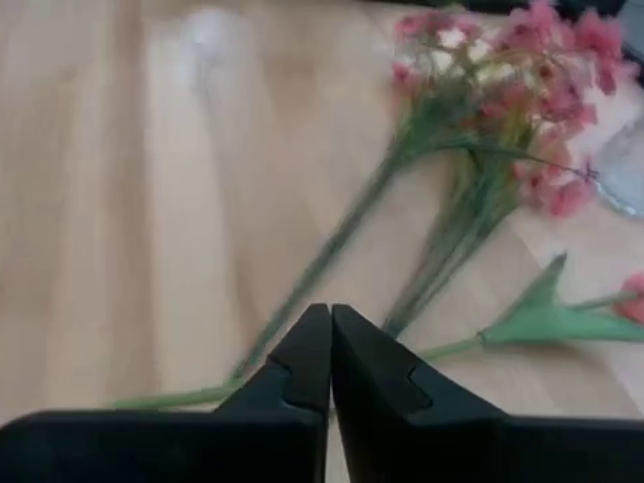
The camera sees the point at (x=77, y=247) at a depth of 21 centimeters.
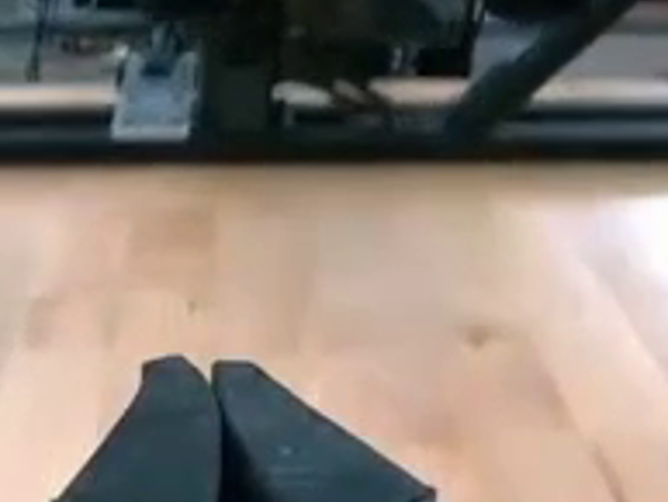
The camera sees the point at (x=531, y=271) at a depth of 60 centimeters.
